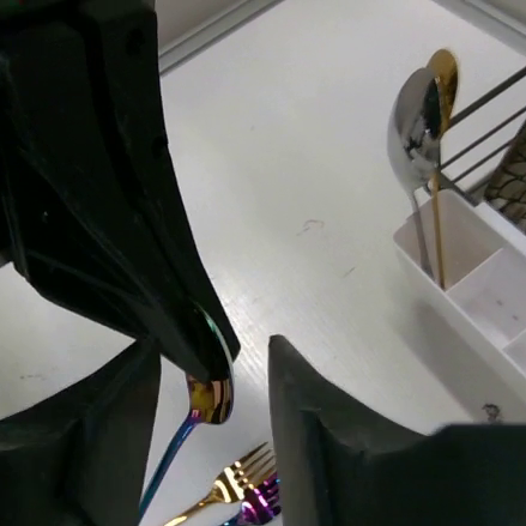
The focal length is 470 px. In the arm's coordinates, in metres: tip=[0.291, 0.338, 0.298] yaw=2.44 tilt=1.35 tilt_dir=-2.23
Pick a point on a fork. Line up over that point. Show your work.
Fork: at (237, 478)
Spot straight below the gripper: (227, 366)
Offset right in the image ≈ -0.046 m (measured parallel to the ground, though from here the point appears right of the landing spot)
Offset up in the image ≈ -0.017 m
Image right, in the arm's axes = (cos(yaw), sin(yaw)) = (cos(2.44), sin(2.44)) = (-0.764, 0.645)
Image up, in the arm's axes = (-sin(yaw), cos(yaw)) = (-0.645, -0.764)
Move = offset right * image right + offset up * image up = -0.046 * (-0.764, 0.645) + (-0.017) * (-0.645, -0.764) = (0.046, -0.017) m
New position = tip + move = (0.291, 0.338) + (0.046, -0.017) = (0.337, 0.321) m
Length of the move = sqrt(0.046^2 + (-0.017)^2) = 0.049 m
Lined up before moving (within 0.02 m)? 0.049 >= 0.02, so no
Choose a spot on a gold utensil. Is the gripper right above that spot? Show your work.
Gold utensil: at (442, 62)
Spot straight below the gripper: (227, 366)
Offset right in the image ≈ 0.108 m
Offset up in the image ≈ 0.159 m
Image right, in the arm's axes = (cos(yaw), sin(yaw)) = (cos(2.44), sin(2.44)) = (-0.764, 0.645)
Image up, in the arm's axes = (-sin(yaw), cos(yaw)) = (-0.645, -0.764)
Move = offset right * image right + offset up * image up = 0.108 * (-0.764, 0.645) + 0.159 * (-0.645, -0.764) = (-0.185, -0.052) m
New position = tip + move = (0.291, 0.338) + (-0.185, -0.052) = (0.106, 0.286) m
Length of the move = sqrt((-0.185)^2 + (-0.052)^2) = 0.192 m
Lined up (within 0.02 m)? 0.192 >= 0.02, so no
